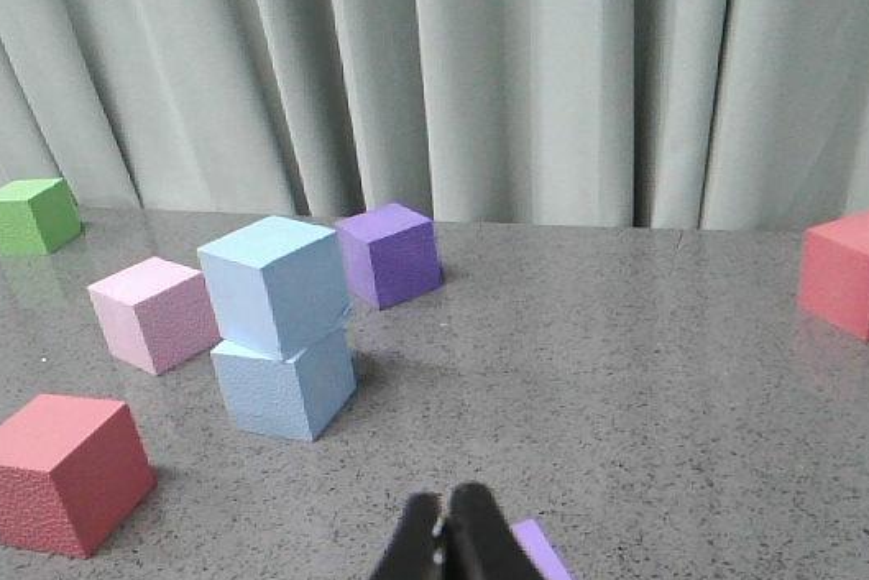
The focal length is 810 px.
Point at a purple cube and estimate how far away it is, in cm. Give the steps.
Position in the image: (390, 253)
Endpoints: (379, 207), (402, 301)
Apparent size = √((402 − 379)² + (301 − 207)²) = 97 px
Physical size ≈ 8.1 cm
Distance from the camera = focal length × physical size ÷ apparent size = 810 × 8.1 ÷ 97 = 67.6 cm
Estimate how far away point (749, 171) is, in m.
0.684
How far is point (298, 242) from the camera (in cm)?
47.1
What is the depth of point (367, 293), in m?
0.653
